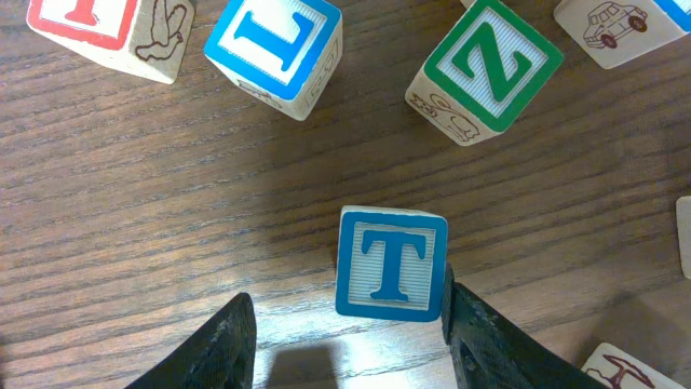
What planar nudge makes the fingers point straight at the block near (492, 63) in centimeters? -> Right by 4.2 cm, up by 6.4 cm
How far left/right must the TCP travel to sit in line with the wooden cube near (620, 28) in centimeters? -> Right by 8.8 cm
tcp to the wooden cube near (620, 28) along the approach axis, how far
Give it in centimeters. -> 5.0 cm
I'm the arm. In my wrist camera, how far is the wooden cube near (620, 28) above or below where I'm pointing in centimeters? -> Up by 7.3 cm
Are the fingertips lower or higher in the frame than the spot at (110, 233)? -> Lower
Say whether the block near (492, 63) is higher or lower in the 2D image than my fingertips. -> Higher
